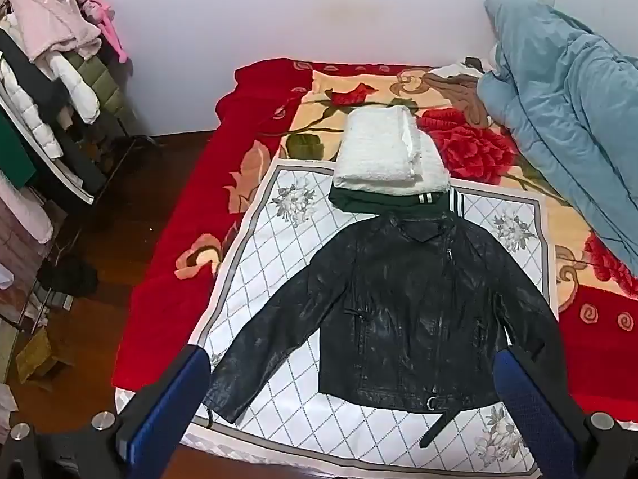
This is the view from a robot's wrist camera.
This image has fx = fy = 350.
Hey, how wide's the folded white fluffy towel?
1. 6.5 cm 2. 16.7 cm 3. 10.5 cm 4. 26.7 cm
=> 4
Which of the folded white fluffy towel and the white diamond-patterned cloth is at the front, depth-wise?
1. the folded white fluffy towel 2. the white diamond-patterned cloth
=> 2
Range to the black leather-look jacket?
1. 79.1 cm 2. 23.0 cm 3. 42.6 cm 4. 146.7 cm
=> 1
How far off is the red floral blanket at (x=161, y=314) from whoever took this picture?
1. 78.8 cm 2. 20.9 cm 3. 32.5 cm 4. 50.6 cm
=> 1
